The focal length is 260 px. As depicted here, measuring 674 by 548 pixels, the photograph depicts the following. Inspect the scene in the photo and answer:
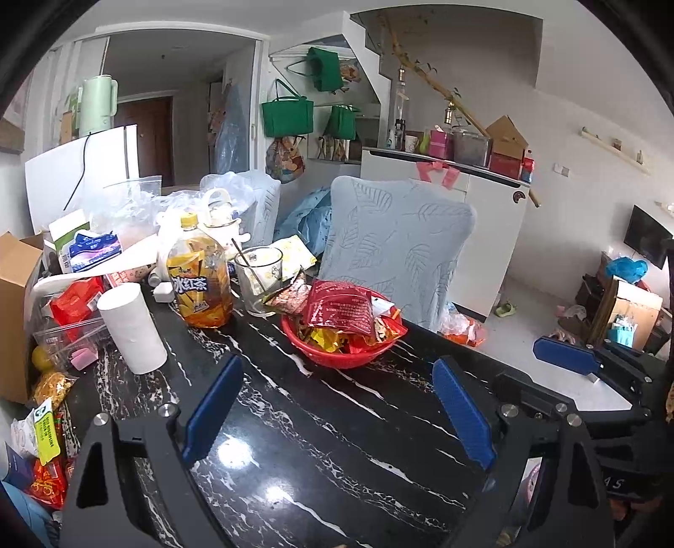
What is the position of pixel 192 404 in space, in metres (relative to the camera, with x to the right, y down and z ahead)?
(-0.049, 0.040, 0.071)

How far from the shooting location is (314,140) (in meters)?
2.21

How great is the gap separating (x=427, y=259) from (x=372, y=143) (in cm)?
240.2

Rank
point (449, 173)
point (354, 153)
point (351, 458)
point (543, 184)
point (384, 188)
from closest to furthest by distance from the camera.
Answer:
point (351, 458)
point (384, 188)
point (449, 173)
point (543, 184)
point (354, 153)

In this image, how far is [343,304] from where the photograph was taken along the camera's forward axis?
32.9 centimetres

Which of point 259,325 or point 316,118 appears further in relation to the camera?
point 316,118

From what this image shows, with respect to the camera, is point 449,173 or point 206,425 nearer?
point 206,425

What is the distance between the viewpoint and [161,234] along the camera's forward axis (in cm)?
47.5

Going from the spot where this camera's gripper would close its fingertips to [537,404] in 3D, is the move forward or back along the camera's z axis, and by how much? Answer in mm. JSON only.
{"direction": "back", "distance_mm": 39}

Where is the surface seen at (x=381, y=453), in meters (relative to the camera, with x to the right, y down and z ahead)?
(0.053, 0.197, 0.254)

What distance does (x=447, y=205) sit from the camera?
2.071 ft

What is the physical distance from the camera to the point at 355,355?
0.32 m

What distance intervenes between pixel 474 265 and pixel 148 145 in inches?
159.32

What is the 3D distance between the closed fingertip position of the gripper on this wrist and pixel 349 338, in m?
0.21

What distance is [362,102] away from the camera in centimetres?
219.7

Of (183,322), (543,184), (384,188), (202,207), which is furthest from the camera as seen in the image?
(543,184)

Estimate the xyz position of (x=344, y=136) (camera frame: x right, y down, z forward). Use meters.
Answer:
(0.086, -1.478, 2.274)

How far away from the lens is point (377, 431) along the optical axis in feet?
0.92

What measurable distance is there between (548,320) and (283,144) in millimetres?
2709

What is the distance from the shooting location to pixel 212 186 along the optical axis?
2.502ft

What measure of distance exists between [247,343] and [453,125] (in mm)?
1993

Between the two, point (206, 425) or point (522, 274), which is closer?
point (206, 425)

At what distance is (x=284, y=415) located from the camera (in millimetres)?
294

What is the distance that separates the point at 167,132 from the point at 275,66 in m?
2.24

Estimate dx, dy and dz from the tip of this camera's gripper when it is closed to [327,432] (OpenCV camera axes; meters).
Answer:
(-0.010, 0.144, 0.147)

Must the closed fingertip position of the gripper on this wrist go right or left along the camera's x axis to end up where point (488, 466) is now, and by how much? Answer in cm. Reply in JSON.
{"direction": "right", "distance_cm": 4.6}

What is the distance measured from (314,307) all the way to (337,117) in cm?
240.8
